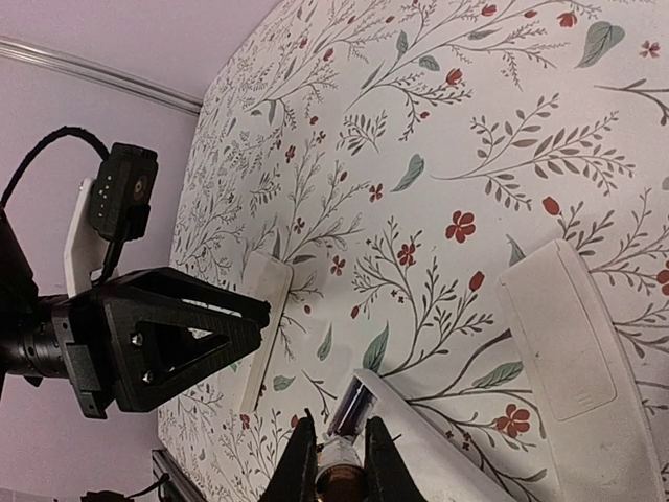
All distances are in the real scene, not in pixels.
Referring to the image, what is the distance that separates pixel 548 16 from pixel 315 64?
0.235 m

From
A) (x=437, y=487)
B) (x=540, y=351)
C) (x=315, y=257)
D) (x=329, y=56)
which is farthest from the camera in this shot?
(x=329, y=56)

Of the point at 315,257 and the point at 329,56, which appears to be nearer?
the point at 315,257

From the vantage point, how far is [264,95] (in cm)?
40.4

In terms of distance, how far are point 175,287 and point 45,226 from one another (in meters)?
0.519

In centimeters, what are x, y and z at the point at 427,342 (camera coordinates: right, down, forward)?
(4.6, 4.7, 17.2)

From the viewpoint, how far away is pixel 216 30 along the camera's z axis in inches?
20.93

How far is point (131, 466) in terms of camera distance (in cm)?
51.2

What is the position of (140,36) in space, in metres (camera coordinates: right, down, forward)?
(-0.367, -0.399, 0.516)

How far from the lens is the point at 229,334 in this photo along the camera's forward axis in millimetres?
175

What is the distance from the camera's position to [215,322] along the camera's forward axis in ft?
0.565

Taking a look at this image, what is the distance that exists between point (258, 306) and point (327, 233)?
0.076 m

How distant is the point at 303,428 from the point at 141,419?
65.0cm

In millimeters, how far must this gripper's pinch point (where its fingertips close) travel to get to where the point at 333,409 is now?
129

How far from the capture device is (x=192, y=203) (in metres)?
0.546

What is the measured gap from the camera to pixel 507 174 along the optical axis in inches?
6.07

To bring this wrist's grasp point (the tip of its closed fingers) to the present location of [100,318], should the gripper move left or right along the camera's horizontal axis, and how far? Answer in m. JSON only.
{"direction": "left", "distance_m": 0.122}

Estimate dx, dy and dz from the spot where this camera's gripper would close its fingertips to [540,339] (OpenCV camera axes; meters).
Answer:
(0.071, -0.020, 0.016)

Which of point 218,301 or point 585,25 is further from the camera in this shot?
point 218,301

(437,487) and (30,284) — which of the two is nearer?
(437,487)

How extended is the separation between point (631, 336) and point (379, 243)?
0.146 meters

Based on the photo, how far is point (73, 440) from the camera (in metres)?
0.453

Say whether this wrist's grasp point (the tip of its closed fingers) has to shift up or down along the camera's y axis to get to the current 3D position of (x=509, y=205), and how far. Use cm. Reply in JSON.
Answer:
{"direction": "up", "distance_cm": 7.2}

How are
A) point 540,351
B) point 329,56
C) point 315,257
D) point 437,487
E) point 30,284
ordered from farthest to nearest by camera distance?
point 329,56, point 315,257, point 30,284, point 437,487, point 540,351

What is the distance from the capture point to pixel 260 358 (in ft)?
0.896

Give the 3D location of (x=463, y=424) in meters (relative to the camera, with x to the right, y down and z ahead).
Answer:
(0.059, 0.081, 0.146)

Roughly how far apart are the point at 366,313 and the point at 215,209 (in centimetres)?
31.0
